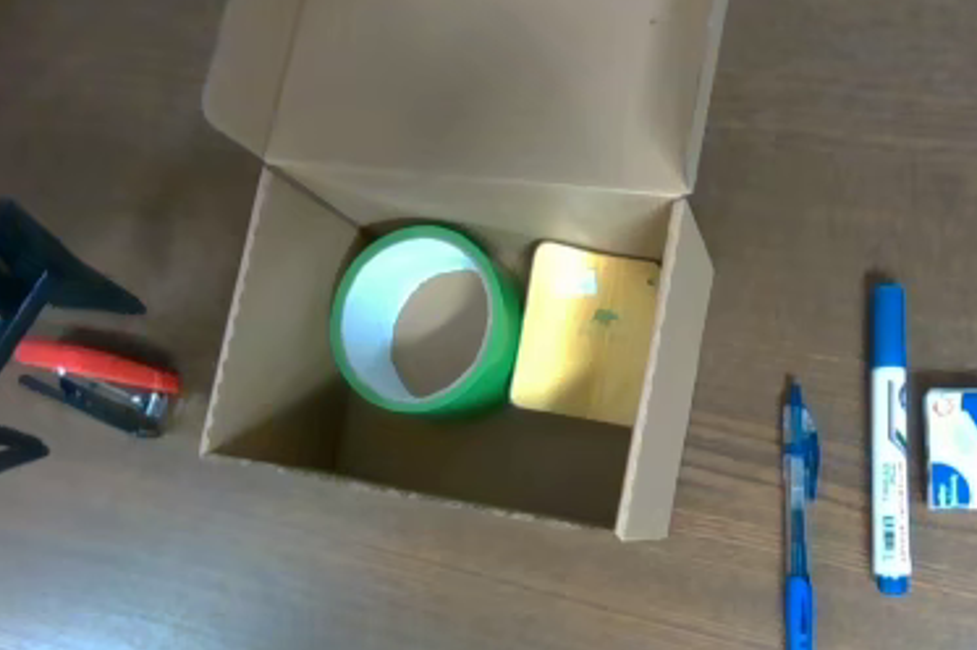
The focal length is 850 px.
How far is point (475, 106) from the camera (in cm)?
35.4
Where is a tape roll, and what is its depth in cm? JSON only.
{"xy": [425, 252], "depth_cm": 42.3}
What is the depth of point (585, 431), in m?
0.43
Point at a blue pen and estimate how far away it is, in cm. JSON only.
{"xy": [802, 454], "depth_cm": 39.6}
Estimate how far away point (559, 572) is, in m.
0.43
